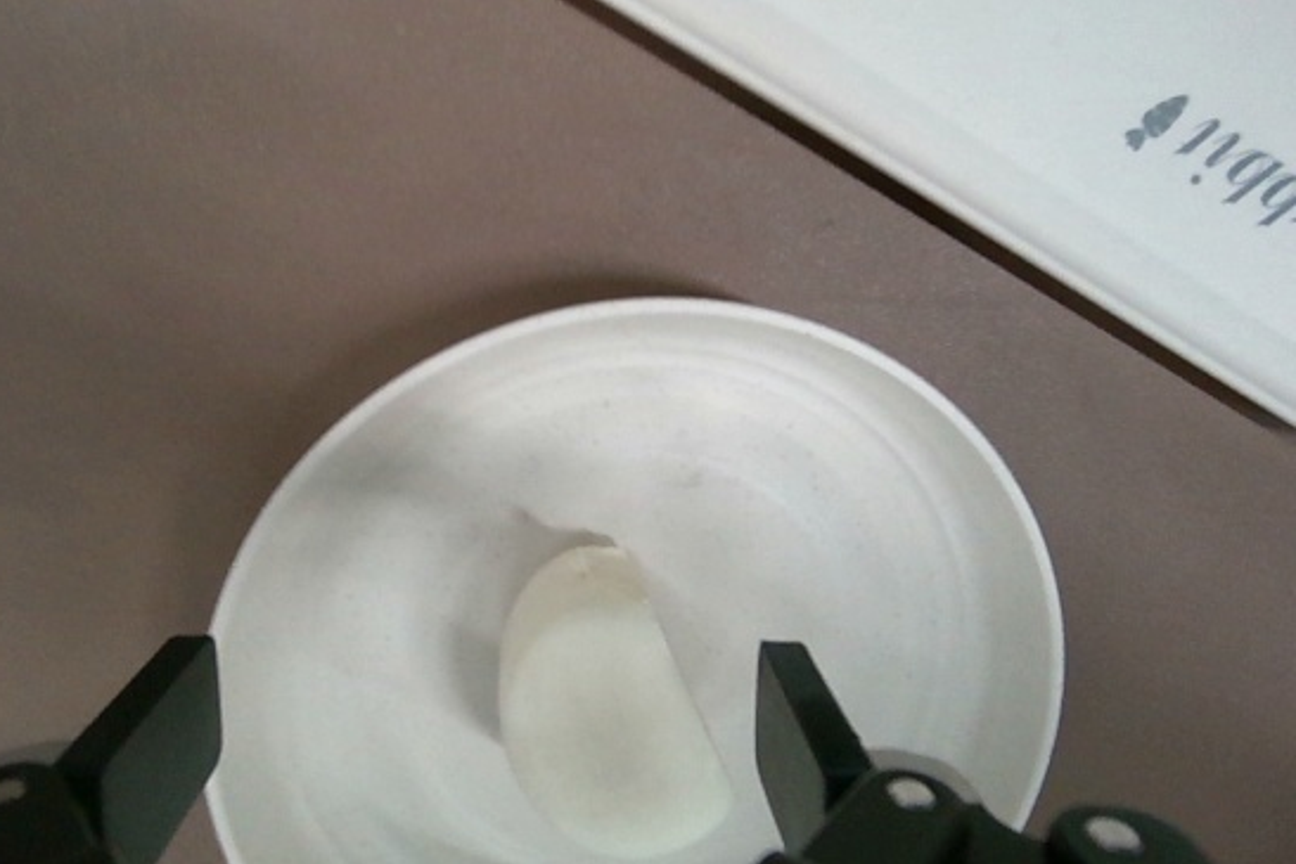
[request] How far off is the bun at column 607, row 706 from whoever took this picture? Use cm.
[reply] 17.4 cm
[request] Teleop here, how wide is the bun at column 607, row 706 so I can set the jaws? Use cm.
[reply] 3.7 cm
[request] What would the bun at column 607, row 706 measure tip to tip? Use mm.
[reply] 59 mm
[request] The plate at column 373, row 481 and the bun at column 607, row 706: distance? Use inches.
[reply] 2.6 in
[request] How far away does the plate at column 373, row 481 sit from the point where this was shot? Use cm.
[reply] 19.6 cm
